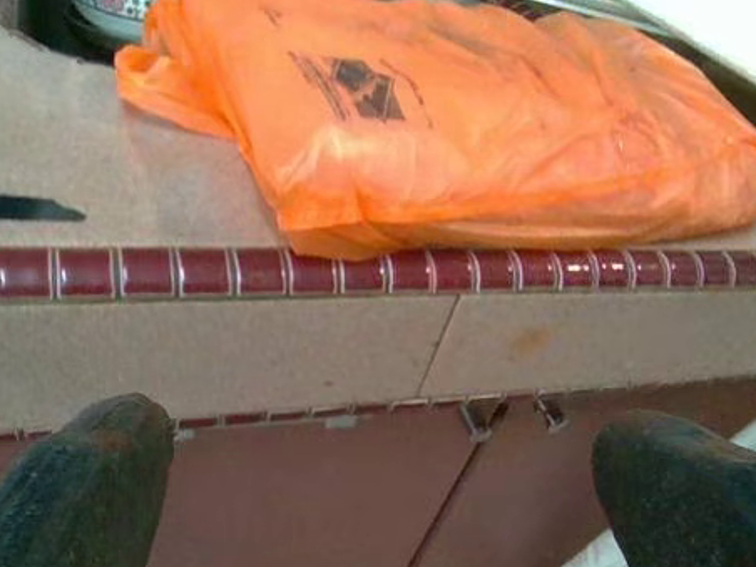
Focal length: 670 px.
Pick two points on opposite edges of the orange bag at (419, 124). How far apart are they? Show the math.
True span ≈ 28.3 cm
Edge pixels: (173, 124), (751, 124)
Apparent span = 751 - 173 = 578 px
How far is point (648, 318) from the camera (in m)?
0.321
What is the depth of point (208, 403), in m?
0.285
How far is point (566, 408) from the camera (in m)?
0.442
